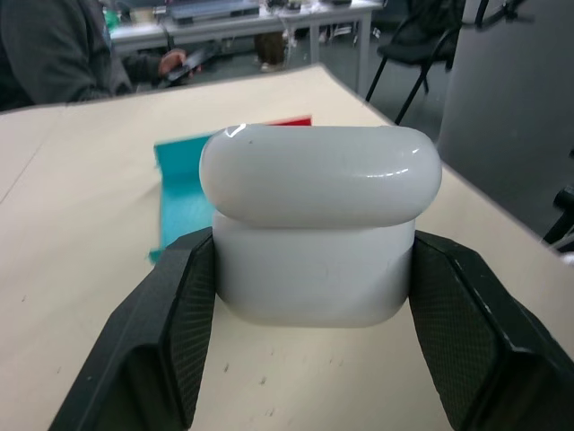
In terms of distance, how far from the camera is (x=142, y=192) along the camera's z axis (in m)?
0.38

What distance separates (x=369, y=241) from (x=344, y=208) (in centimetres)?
1.2

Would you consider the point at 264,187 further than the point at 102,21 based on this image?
No

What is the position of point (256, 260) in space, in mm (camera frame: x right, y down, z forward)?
(-7, 10, 86)

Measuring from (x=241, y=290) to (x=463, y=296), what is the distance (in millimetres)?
51

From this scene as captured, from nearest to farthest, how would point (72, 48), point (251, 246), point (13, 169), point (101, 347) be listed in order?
point (101, 347) < point (251, 246) < point (13, 169) < point (72, 48)

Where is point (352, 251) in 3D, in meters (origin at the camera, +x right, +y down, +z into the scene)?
(0.016, 0.008, 0.085)

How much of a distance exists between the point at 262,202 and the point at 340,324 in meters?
0.04

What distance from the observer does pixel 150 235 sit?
0.32m

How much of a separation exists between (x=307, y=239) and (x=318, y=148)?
0.071 feet

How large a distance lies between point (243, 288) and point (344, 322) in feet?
0.09

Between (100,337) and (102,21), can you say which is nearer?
(100,337)

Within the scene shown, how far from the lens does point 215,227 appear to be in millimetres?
91

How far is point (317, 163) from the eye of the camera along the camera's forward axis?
7.8cm

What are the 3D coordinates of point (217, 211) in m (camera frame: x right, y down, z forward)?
(-0.018, -0.002, 0.091)

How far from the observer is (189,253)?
0.08 meters

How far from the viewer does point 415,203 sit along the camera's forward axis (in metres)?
0.08

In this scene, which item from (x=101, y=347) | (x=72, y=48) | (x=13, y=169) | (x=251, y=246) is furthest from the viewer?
(x=72, y=48)

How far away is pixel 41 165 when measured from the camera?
0.45 metres

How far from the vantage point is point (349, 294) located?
0.286 feet

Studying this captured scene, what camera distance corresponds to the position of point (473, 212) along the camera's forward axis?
12.15 inches
